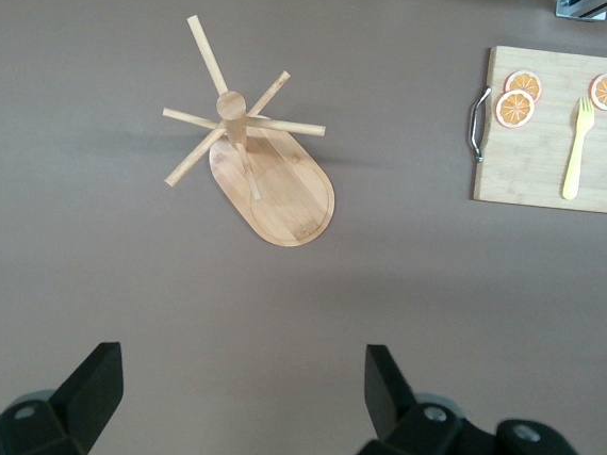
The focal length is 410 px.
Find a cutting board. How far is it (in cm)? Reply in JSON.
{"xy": [523, 169], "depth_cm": 64.0}
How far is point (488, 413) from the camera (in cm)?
67.8
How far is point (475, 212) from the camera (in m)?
0.66
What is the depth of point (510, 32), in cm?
64.2
